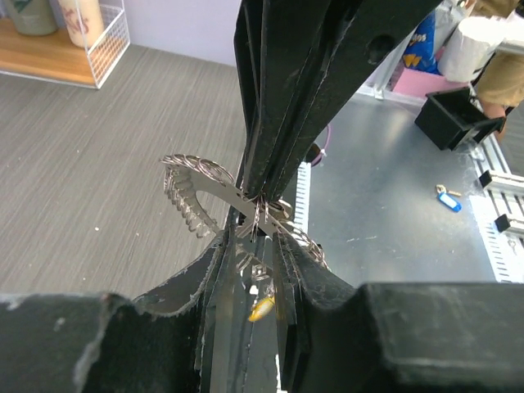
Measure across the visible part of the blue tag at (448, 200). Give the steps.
Real size ≈ 5.0 cm
Opposite edges: (439, 193), (460, 209)
Size in pixels = √((460 − 439)² + (209 − 193)²) = 26 px
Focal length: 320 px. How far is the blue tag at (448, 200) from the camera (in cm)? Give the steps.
Depth = focal length × real size ÷ size in pixels = 320 × 5.0 ÷ 26 = 61.5 cm
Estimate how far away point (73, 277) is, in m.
0.444
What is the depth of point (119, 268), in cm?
46.1
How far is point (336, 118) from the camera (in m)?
0.740
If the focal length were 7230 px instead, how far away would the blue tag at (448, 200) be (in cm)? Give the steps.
Depth = focal length × real size ÷ size in pixels = 7230 × 5.0 ÷ 26 = 1390.4 cm
